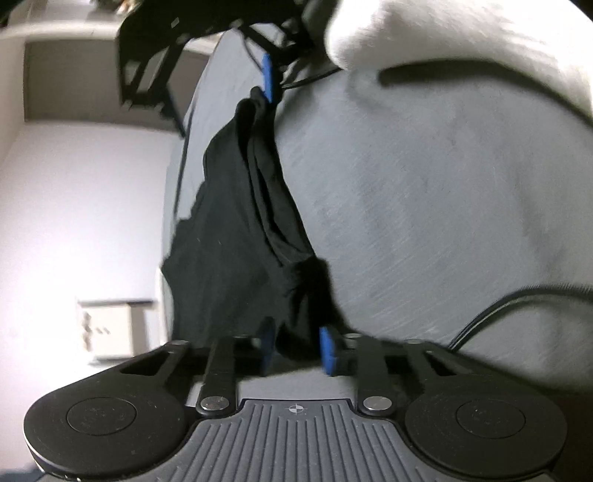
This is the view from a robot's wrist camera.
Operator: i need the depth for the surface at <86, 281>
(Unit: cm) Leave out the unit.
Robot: 142.0
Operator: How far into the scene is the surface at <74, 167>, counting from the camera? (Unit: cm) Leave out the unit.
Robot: 164.2
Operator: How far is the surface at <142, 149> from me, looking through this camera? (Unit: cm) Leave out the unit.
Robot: 205.0
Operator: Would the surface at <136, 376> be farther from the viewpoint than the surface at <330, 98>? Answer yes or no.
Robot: no
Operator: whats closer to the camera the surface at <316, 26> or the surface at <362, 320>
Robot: surface at <362, 320>
